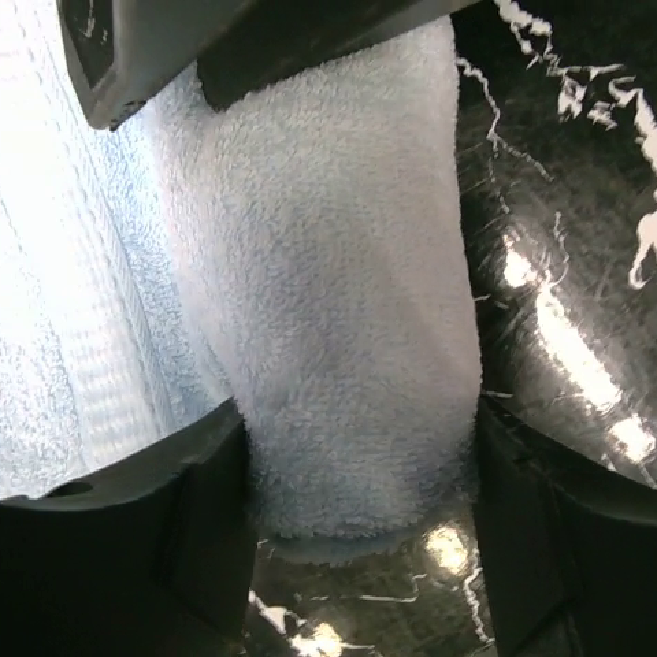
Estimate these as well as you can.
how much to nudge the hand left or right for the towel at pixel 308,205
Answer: left by 1.2 centimeters
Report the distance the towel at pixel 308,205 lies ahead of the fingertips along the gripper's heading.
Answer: 1.2 centimeters
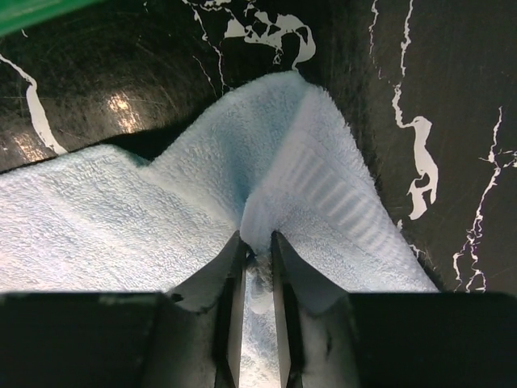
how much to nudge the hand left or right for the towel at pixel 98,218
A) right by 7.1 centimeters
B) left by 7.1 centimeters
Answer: B)
